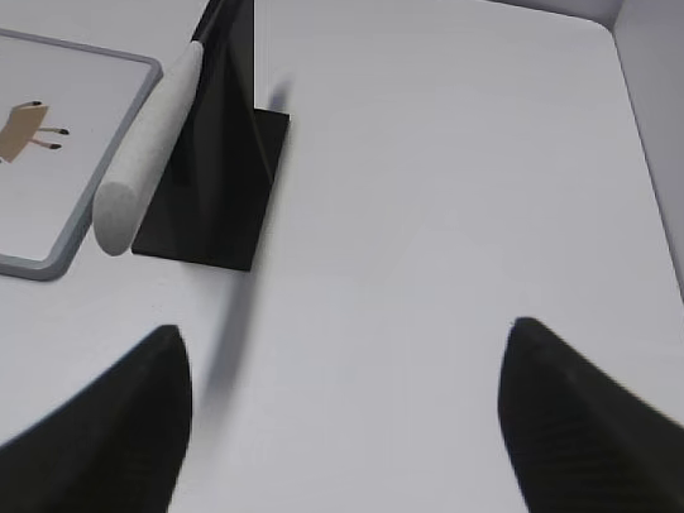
### distance camera the stand near (221,153)
In meters, please.
0.402

### Check: the point at (264,202) nearer than 0.23 m to camera? Write 1 for yes and 0 for no.
0

### Determine whether the point at (414,348) is positioned at a distance of less than 0.9 m from the camera. Write 1 for yes and 0 for no.
1

### Can you estimate how far the point at (264,202) is from the stand near (221,153)? In meters, please.
0.061

### For the log: distance between the point at (96,228) and the point at (52,71)? In meters, please.
0.299

### The point at (96,228) and the point at (285,142): which one is nearer to the camera?
point at (96,228)

### Give the depth of the point at (146,13) relative to the camera. In meters, please.
0.562

### Tell me the distance between the point at (146,13) and the point at (285,142). In meters, please.
0.195

